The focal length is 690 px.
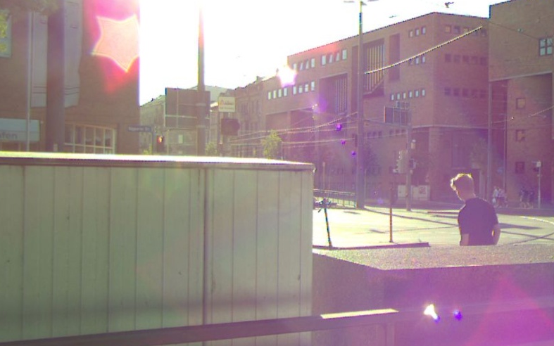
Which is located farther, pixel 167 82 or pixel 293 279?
pixel 167 82

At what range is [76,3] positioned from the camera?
2344cm

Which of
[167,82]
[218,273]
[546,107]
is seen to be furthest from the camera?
[546,107]

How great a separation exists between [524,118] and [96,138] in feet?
174

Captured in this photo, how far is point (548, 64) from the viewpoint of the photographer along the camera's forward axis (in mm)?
68039

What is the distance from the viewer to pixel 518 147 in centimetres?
7124

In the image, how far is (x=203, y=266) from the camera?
12.7 m

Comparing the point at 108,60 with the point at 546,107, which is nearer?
the point at 108,60

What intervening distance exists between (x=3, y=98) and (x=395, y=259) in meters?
18.6

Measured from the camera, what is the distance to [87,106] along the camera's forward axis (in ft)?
91.8

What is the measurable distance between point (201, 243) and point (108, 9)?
44.7 feet

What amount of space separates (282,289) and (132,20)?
816 inches

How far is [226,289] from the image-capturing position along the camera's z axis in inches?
397

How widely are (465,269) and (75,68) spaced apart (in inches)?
738

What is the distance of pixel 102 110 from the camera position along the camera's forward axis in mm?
28162

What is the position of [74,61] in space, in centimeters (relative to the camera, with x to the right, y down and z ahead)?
(-635, -343, 2323)

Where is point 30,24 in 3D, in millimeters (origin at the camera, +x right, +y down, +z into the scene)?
(-7564, -4421, 22818)

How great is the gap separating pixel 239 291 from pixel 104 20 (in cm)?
2062

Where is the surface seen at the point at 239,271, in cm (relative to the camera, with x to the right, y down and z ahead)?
(-59, 161, 1186)

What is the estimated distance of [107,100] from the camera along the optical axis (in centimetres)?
2824

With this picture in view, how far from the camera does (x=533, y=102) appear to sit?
231 feet

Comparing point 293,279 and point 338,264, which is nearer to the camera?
point 293,279

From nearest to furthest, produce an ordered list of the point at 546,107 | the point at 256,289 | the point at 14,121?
the point at 256,289 → the point at 14,121 → the point at 546,107
